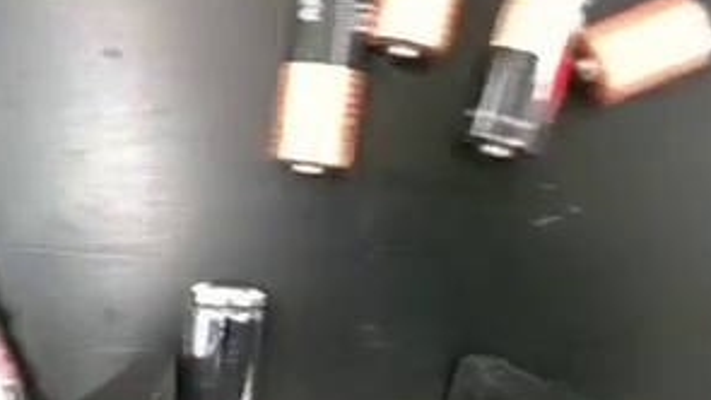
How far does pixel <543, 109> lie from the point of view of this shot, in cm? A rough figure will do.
10 cm.

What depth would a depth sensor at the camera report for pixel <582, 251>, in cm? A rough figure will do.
11 cm.

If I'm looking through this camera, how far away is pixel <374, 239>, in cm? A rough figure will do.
11 cm.

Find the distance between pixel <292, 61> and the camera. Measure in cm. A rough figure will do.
10 cm.

